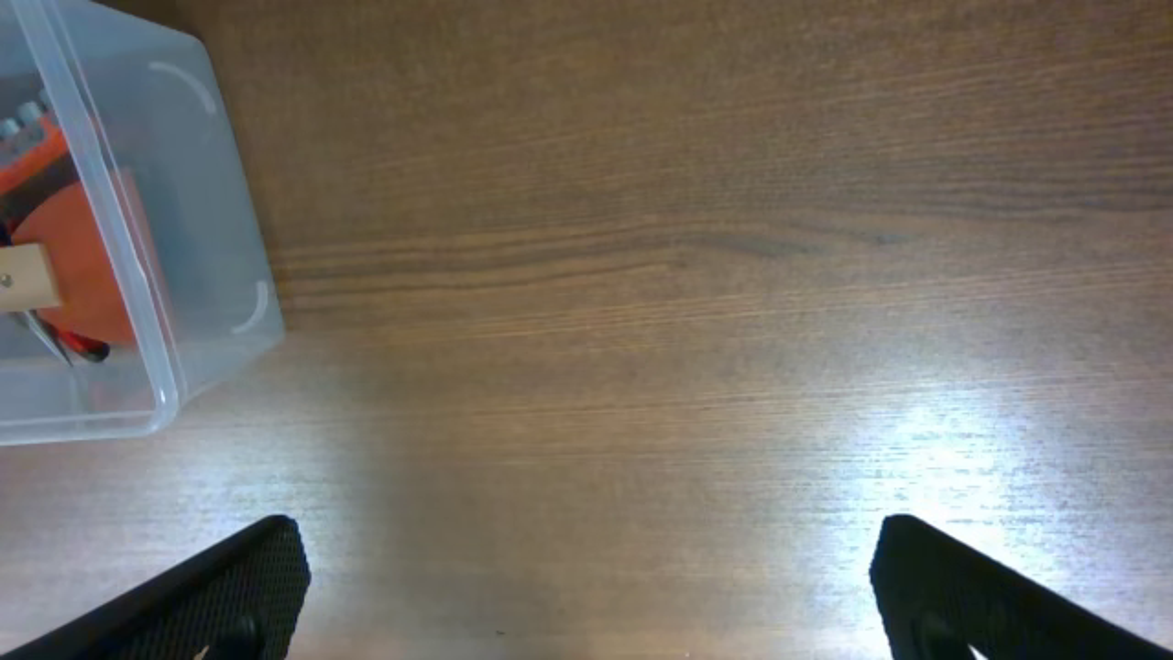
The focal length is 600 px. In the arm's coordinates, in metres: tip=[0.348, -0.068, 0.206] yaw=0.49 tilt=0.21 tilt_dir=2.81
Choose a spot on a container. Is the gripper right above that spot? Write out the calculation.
Container: at (120, 70)
Where the gripper would land: (646, 282)
Offset right in the picture: about -0.216 m
Offset up in the picture: about 0.095 m
Picture right, in the arm's axes = (cos(yaw), sin(yaw)) = (cos(0.49), sin(0.49)) = (0.882, 0.471)
Picture up, in the arm's axes = (-sin(yaw), cos(yaw)) = (-0.471, 0.882)
Move = offset right * picture right + offset up * picture up = -0.216 * (0.882, 0.471) + 0.095 * (-0.471, 0.882) = (-0.235, -0.018) m
Target = tip + move = (0.348, -0.068) + (-0.235, -0.018) = (0.113, -0.086) m
Length of the move = sqrt((-0.235)^2 + (-0.018)^2) = 0.236 m
Lined up (within 0.02 m)? 0.236 >= 0.02, so no
